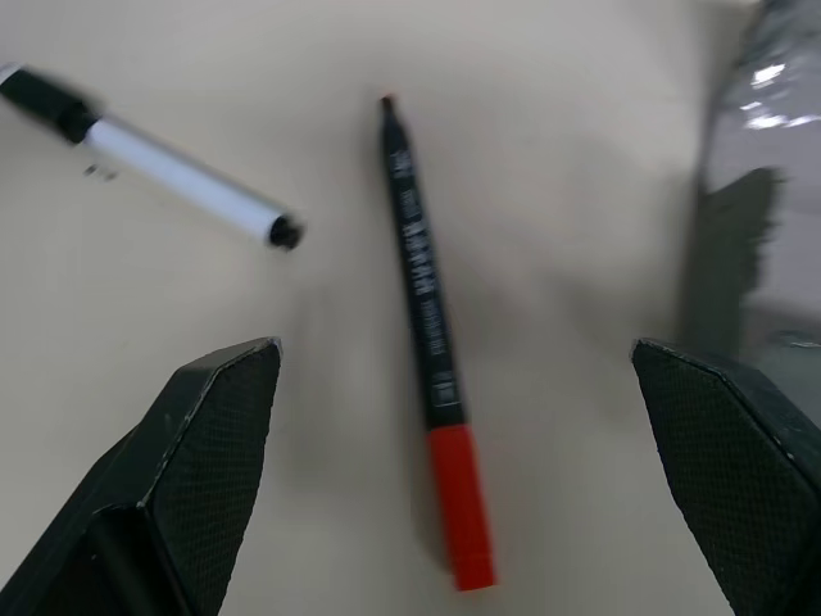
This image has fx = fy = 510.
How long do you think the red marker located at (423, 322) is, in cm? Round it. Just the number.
13
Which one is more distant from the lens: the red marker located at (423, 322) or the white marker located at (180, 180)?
white marker
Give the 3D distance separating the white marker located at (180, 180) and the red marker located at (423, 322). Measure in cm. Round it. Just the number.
8
